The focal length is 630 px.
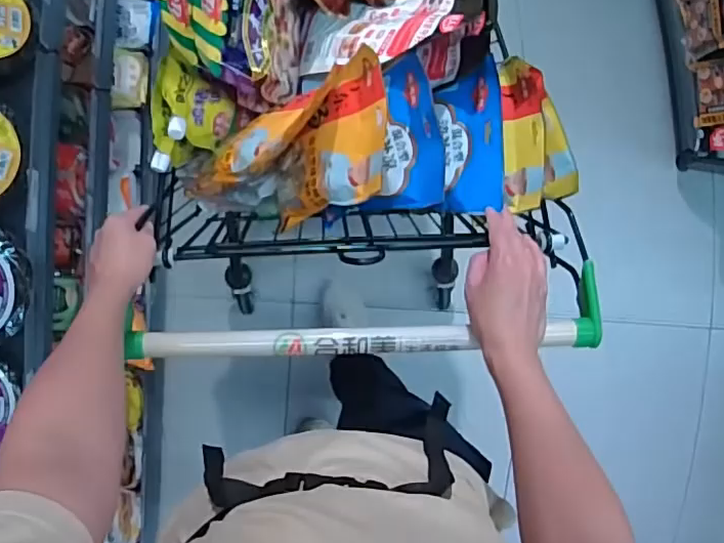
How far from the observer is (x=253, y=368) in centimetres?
154.5

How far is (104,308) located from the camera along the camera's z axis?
53.2 cm

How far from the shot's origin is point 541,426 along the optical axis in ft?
1.648

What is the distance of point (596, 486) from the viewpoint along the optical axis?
43.7cm

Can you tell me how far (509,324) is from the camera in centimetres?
59.9

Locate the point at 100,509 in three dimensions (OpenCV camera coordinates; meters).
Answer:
(-0.154, 0.147, 0.342)

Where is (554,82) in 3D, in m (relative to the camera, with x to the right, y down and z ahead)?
(0.569, -0.514, 1.663)

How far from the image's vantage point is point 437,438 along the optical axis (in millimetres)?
676

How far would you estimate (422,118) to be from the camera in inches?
27.44

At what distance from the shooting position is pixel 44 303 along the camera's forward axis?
0.894 m

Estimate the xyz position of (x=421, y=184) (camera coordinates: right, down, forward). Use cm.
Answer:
(7.0, -9.6, 70.3)

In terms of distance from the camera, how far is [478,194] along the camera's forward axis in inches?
27.28
